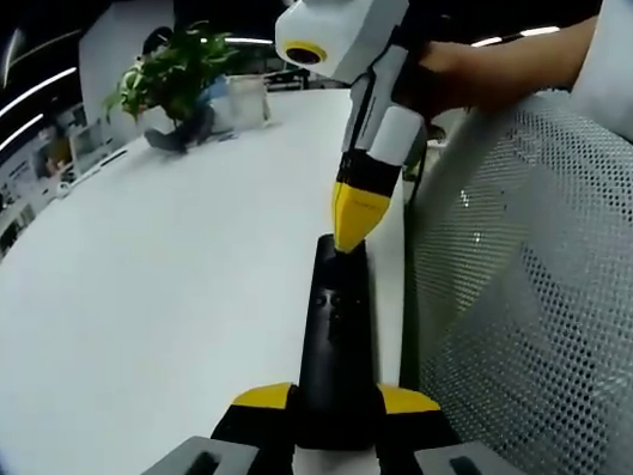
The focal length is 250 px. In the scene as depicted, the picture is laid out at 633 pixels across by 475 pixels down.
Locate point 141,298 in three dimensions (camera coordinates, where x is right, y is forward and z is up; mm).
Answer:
(-152, 176, -48)

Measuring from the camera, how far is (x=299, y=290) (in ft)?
0.58

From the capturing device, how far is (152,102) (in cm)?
46.3

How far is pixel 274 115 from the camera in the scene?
691 millimetres

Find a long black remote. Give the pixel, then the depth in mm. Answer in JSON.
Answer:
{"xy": [335, 334], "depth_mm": 117}

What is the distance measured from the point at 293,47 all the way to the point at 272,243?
0.516 feet

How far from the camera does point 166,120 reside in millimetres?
510

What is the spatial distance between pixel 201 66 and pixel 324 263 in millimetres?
594

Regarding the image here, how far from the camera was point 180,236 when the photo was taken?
240 mm

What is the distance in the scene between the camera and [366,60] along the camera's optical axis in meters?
0.13

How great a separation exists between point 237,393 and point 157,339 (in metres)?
0.08

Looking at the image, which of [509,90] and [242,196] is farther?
[242,196]

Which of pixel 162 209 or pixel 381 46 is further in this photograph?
pixel 162 209

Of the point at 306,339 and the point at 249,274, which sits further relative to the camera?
the point at 249,274

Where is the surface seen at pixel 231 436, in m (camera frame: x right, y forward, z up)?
(-0.029, 0.059, -0.062)

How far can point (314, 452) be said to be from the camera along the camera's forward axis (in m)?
0.09

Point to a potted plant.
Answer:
(176, 65)

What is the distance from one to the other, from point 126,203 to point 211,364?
1.144 feet

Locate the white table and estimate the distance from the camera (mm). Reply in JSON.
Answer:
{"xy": [158, 298], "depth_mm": 176}

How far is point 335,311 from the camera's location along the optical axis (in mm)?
128
